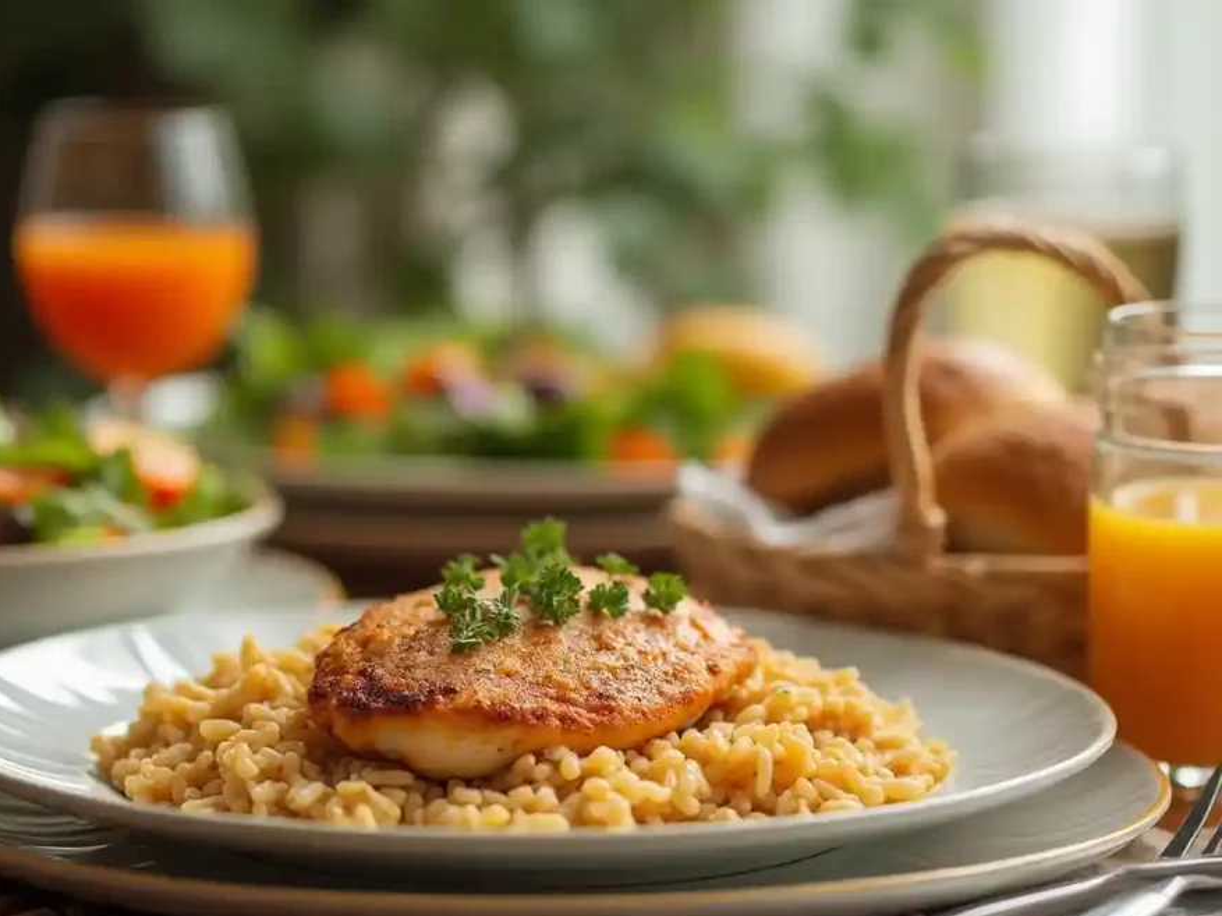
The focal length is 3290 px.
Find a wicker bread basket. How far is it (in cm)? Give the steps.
Position in the image: (921, 552)
Edge pixels: (853, 621), (1080, 236)
Size in the image = sqrt((1080 - 853)**2 + (621 - 236)**2) = 447 px
Real size ~ 13.1 cm
Distance from the camera = focal length * real size / size in the image = 3290 * 13.1 / 447 = 96.4 cm
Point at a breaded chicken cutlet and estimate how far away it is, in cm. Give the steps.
Position in the image: (523, 682)
Edge pixels: (310, 700), (754, 661)
Size in the image = sqrt((754 - 310)**2 + (700 - 661)**2) = 446 px
Real size ~ 10.5 cm
Distance from the camera = focal length * real size / size in the image = 3290 * 10.5 / 446 = 77.5 cm
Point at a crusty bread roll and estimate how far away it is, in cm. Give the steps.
Position in the image: (854, 421)
Edge pixels: (748, 478), (1026, 361)
Size in the image = sqrt((1026 - 748)**2 + (478 - 361)**2) = 302 px
Real size ~ 9.9 cm
Distance from the camera = focal length * real size / size in the image = 3290 * 9.9 / 302 = 107.9 cm
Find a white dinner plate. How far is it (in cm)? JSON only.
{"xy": [530, 902], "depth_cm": 71.4}
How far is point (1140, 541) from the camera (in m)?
0.884
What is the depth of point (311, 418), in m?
1.400
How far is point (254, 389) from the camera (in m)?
1.478
